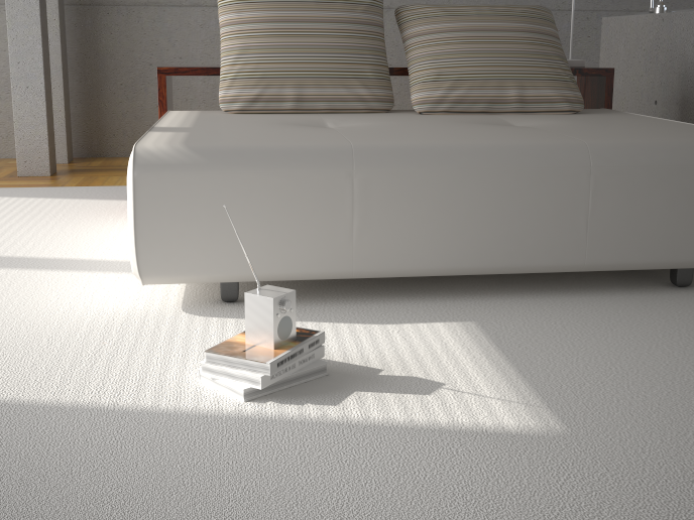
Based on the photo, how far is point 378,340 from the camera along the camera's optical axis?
2.55 metres

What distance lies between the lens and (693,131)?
322 cm

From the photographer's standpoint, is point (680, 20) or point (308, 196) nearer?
point (308, 196)

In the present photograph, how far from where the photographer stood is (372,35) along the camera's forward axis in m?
4.08

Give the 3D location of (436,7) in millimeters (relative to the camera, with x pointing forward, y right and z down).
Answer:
(4207, 427, -1207)

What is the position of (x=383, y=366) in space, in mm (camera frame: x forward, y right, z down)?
(2343, 97, 277)

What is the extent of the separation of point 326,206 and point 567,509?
1.38 metres

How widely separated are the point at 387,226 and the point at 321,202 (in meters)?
0.23

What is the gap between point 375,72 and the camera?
401 centimetres

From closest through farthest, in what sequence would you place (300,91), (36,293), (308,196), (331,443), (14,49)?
(331,443), (308,196), (36,293), (300,91), (14,49)

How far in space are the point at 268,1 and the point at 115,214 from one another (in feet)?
4.21

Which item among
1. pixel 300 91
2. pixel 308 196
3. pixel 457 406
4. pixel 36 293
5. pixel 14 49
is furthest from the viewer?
pixel 14 49

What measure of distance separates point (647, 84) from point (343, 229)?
319cm

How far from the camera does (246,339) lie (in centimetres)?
222

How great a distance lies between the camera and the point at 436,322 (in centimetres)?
270

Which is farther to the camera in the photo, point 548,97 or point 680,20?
point 680,20

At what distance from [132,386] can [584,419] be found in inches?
42.4

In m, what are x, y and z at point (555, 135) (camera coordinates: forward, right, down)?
(3.06, 0.72, -0.43)

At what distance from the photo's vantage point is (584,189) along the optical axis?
287 centimetres

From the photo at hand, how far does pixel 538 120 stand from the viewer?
3715mm

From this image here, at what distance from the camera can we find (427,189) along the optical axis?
2.81 m

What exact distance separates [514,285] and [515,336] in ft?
1.83

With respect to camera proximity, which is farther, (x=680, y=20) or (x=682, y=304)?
(x=680, y=20)
